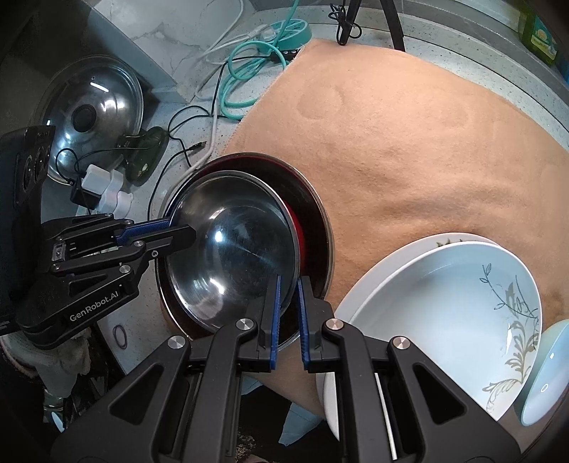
### Please tell me the depth of the steel bowl located at column 231, row 249 as seen from the camera. Use inches.
6.6

### Please tell me the depth of the spot at pixel column 288, row 260 as seen from the camera. Use inches.
5.8

### Please tell me the depth of the spot at pixel column 373, row 326 as seen from the camera. Use inches.
5.3

### Please tell me the depth of the spot at pixel column 269, row 265 as seen from the camera. Use inches.
6.2

### Please tell me the depth of the spot at pixel column 313, row 229 as seen from the camera. Use inches.
5.1

